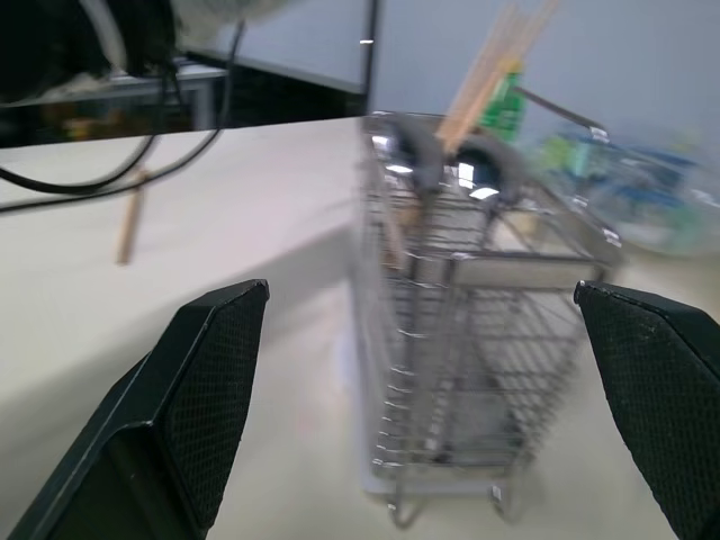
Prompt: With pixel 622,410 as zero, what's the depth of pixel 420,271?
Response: 6.7 centimetres

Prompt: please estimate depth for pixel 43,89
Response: 19.2 centimetres

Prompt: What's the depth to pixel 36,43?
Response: 18.0 centimetres

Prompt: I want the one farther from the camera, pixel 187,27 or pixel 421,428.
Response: Pixel 187,27

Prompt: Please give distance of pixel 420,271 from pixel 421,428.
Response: 8.4 centimetres

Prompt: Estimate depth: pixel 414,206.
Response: 21.5 centimetres

